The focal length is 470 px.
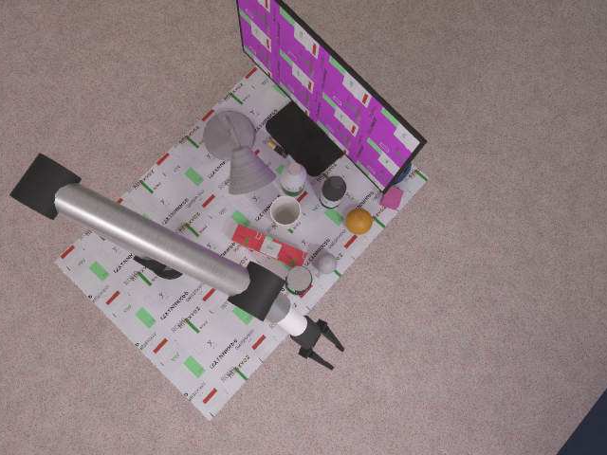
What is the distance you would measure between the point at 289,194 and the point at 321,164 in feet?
0.429

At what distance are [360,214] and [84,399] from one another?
1403 mm

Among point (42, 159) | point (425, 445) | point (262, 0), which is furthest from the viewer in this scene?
point (425, 445)

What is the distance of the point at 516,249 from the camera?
2062 mm

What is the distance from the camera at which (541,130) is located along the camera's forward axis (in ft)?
7.160

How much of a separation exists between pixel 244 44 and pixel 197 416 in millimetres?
1417

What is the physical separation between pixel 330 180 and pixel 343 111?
19.4 centimetres

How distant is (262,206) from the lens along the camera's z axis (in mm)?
1298

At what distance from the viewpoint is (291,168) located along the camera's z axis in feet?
3.803

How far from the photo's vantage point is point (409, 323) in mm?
1972

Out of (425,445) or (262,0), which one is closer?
(262,0)

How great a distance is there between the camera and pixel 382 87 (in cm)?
218.9

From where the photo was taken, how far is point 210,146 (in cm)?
130.7

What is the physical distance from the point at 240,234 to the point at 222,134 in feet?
0.990

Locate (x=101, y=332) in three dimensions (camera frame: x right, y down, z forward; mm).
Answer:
(-844, 437, 1896)

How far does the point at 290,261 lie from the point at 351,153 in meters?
0.319

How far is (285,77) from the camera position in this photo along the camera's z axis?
117.6 cm

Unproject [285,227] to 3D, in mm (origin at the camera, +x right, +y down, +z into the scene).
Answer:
(-48, -1, 1209)

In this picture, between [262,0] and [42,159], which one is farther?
[262,0]

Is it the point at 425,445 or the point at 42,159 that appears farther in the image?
the point at 425,445

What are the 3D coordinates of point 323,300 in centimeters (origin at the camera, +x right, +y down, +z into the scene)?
(8.5, 30.5, 197.4)

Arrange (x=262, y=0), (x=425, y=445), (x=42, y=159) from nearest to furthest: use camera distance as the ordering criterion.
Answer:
(x=42, y=159) → (x=262, y=0) → (x=425, y=445)

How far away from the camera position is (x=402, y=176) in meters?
1.285
